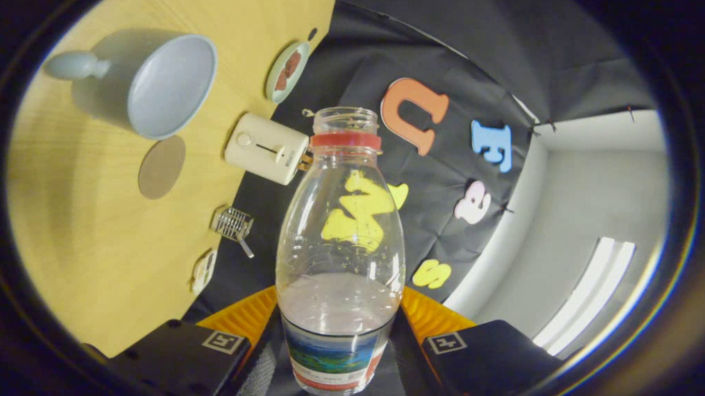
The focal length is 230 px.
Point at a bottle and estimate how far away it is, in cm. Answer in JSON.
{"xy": [341, 242], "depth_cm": 8.8}
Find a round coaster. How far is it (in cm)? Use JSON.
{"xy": [165, 157], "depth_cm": 26.1}
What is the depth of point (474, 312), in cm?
148.1
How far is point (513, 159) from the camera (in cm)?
102.7
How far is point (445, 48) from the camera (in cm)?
74.9
